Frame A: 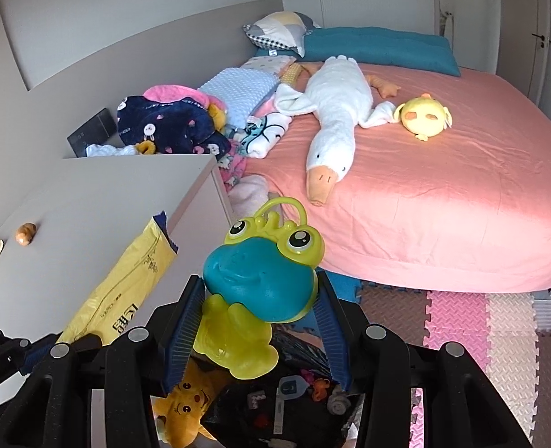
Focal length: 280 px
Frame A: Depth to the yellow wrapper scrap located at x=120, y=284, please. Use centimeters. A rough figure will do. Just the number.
15
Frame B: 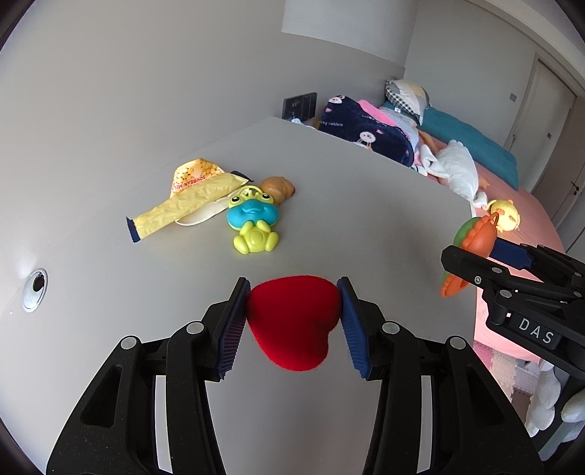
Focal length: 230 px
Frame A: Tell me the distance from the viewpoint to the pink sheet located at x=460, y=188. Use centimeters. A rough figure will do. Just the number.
70
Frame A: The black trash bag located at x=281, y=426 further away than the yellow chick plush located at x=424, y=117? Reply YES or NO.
NO
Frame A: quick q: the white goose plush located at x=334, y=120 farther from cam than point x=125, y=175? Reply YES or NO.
YES
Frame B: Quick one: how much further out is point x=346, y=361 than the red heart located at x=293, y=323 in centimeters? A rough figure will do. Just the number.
8
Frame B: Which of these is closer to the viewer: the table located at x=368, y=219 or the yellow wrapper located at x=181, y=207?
yellow wrapper
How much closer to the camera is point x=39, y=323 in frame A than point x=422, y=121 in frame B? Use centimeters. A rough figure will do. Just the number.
120
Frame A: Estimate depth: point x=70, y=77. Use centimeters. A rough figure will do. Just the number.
52
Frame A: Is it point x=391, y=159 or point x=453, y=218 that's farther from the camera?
point x=391, y=159
